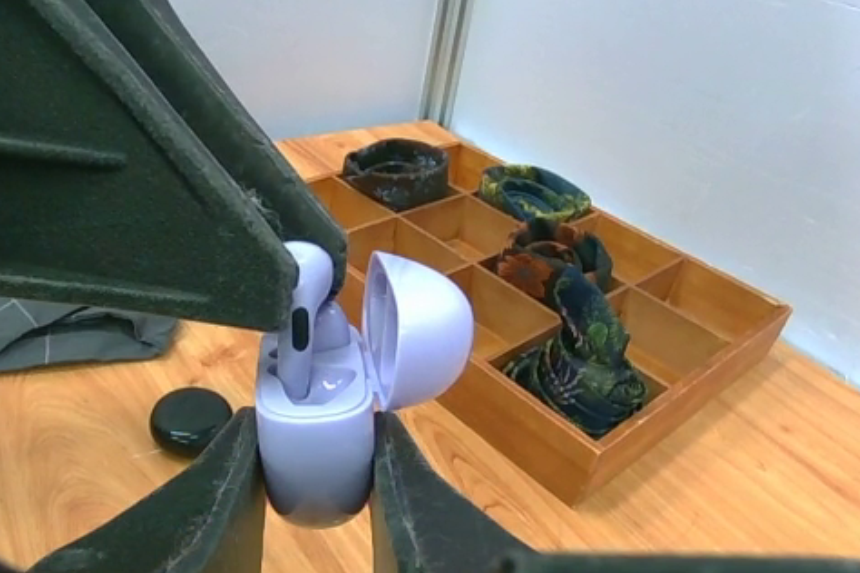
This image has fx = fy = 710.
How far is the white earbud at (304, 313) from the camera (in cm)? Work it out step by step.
Actual size ≈ 2.8 cm
Opposite edges: (298, 400), (310, 244)
Size in the image = √((310 − 298)² + (400 − 244)²) = 156 px
Distance = focal length × actual size ÷ size in the image = 710 × 2.8 ÷ 156 = 12.7 cm
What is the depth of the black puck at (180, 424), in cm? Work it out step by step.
Actual size ≈ 4.5 cm
Opposite edges: (162, 446), (211, 390)
Size in the image = √((211 − 162)² + (446 − 390)²) = 74 px
Distance = focal length × actual size ÷ size in the image = 710 × 4.5 ÷ 74 = 43.2 cm
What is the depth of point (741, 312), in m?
0.551
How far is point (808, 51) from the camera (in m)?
0.535
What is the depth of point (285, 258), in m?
0.114
